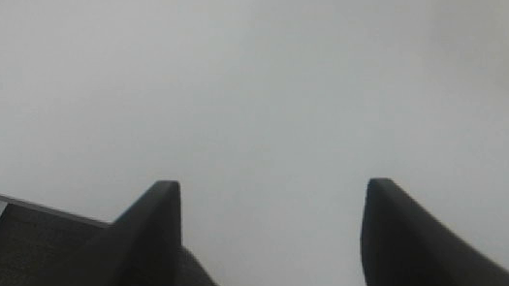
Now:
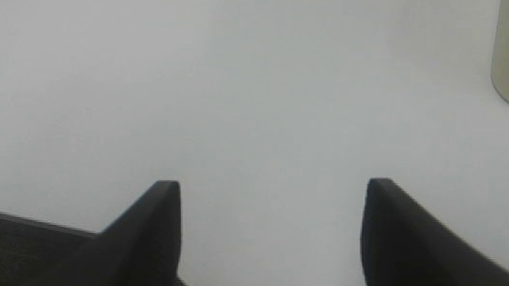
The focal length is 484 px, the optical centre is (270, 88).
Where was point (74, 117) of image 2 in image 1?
[105, 113]
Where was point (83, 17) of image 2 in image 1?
[118, 15]
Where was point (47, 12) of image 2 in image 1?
[84, 9]
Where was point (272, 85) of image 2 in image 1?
[301, 88]
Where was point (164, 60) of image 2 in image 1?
[194, 59]
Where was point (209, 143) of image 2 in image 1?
[236, 144]
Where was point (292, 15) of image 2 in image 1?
[323, 18]
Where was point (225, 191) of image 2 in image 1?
[250, 192]
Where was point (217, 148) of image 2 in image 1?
[244, 149]
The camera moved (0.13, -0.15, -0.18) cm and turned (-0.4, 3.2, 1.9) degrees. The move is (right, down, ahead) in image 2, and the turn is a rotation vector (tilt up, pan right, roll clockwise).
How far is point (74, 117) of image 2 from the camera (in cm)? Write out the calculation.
Same point in image 1: (105, 113)
Lens distortion: small
With the camera's turn undone = (105, 113) rotated by (0.4, -3.2, -1.9) degrees = (75, 116)
Disparity in x = 75 - 74 = 1 px, too small to triangulate
Depth by eye: about 37.9 cm
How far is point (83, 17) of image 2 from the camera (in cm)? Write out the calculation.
Same point in image 1: (118, 15)
Lens distortion: small
With the camera's turn undone = (118, 15) rotated by (0.4, -3.2, -1.9) degrees = (85, 16)
Disparity in x = 85 - 83 = 2 px, too small to triangulate
Depth by eye: about 43.3 cm
